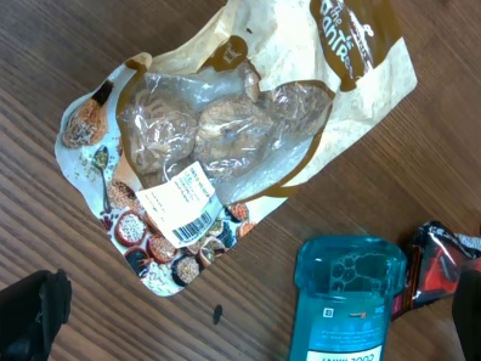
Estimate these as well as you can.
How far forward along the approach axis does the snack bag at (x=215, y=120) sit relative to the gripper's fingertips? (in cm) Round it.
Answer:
About 13 centimeters along the axis.
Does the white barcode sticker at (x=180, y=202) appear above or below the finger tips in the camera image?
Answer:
The white barcode sticker at (x=180, y=202) appears above the finger tips in the camera image.
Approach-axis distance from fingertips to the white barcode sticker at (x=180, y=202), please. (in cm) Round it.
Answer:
The white barcode sticker at (x=180, y=202): 11 centimeters.
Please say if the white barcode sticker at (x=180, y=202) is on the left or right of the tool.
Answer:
I'd say left.
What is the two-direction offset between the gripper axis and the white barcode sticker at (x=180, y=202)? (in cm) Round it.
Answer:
Shift 4 centimeters left and 5 centimeters down.
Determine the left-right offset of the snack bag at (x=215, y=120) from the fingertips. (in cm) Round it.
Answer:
From here, 2 centimeters left.
